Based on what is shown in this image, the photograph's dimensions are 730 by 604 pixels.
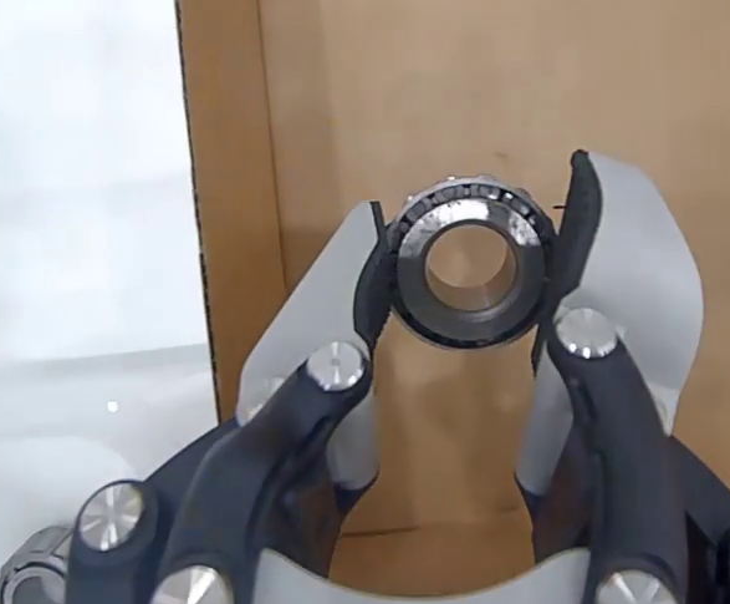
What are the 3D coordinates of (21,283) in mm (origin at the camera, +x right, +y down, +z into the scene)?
(-121, -7, 225)

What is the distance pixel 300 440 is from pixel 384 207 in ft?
0.409

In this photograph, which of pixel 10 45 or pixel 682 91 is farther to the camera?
pixel 10 45

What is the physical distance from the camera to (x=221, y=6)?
162 mm

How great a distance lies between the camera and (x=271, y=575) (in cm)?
7.0

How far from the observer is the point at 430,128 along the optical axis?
0.193 meters

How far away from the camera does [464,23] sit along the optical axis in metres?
0.187

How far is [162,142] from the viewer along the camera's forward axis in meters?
0.211

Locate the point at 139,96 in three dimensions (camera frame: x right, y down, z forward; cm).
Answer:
(-8.0, -7.1, 21.1)

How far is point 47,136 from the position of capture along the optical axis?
218 mm

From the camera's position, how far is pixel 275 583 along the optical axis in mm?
69

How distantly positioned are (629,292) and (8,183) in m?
0.217

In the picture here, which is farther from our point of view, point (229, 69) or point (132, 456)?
point (132, 456)

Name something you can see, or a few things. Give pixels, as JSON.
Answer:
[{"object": "metal roller bearing", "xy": [470, 272]}]

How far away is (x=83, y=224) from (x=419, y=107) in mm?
124

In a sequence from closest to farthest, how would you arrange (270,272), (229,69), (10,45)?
(229,69) < (270,272) < (10,45)

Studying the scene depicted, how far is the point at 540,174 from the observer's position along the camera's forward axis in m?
0.189

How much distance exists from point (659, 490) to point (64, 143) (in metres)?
0.219
